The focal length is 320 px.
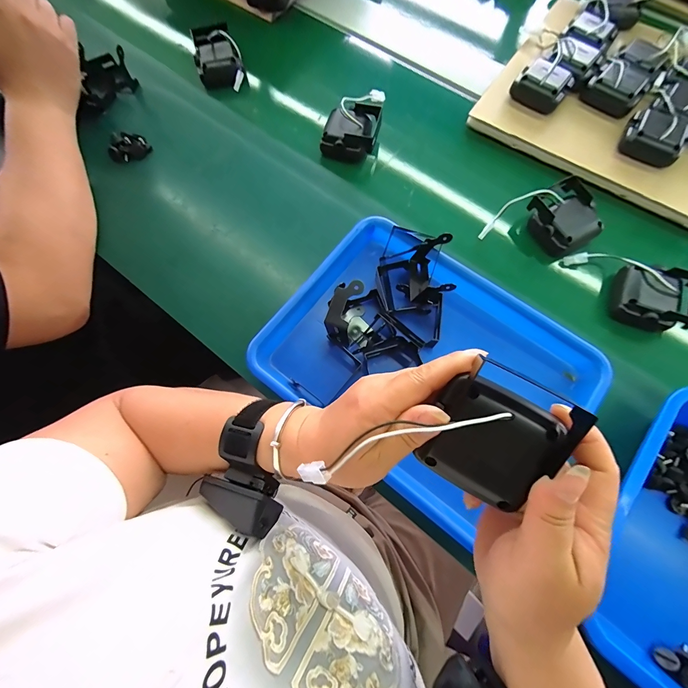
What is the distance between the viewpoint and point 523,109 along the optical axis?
0.463 metres

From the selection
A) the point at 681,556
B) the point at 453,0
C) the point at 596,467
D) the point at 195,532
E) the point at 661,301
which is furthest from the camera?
the point at 453,0

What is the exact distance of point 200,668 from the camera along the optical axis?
165 millimetres

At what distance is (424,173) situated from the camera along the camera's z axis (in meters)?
0.467

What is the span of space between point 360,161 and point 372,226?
151 millimetres

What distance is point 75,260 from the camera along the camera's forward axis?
1.223ft

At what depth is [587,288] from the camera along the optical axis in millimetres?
425

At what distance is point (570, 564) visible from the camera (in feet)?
0.516

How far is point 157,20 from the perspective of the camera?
2.333 feet

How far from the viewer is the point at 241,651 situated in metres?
0.186

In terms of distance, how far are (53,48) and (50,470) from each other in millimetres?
498

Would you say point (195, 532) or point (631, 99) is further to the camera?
point (631, 99)

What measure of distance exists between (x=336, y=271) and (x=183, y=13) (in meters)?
0.796

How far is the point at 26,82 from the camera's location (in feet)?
1.209

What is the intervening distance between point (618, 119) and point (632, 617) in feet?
2.031

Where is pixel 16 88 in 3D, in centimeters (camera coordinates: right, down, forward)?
(-37.2, -29.1, 36.2)

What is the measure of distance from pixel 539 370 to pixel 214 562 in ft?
1.245

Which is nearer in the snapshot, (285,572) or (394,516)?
(285,572)

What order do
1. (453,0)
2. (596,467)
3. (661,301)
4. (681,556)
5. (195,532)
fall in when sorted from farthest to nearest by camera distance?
(453,0), (661,301), (681,556), (195,532), (596,467)

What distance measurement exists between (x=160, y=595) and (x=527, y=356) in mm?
405

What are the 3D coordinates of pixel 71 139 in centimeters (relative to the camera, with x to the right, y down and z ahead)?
(-35.2, -26.4, 41.0)

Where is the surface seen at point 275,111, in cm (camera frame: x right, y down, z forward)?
(-10.7, -36.1, 49.4)

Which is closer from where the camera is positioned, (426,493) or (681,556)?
(426,493)
